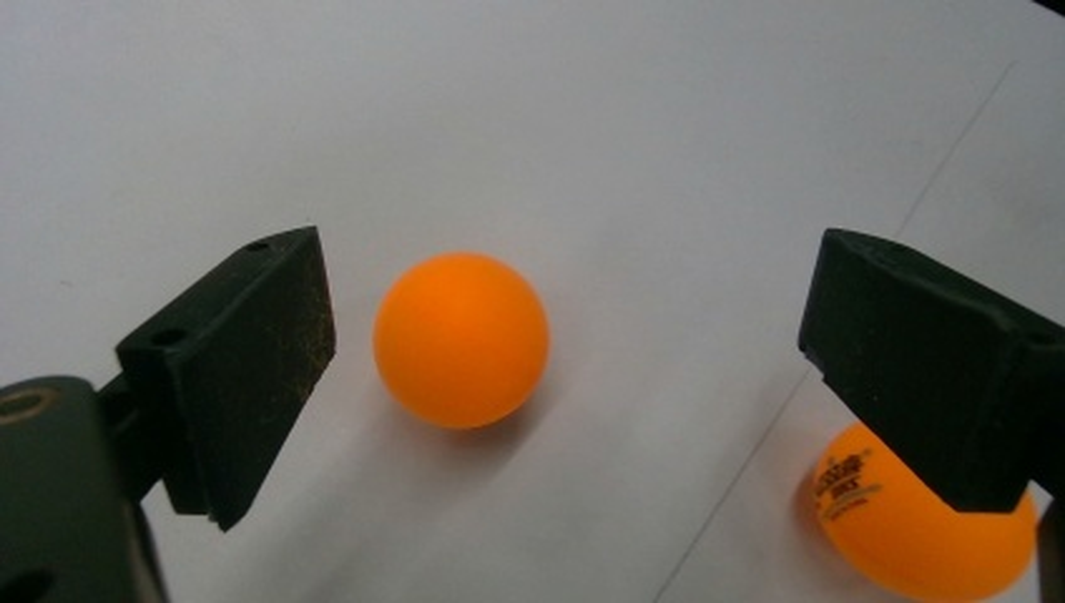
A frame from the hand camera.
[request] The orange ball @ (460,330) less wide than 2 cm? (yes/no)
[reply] no
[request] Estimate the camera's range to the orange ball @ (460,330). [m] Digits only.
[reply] 0.108
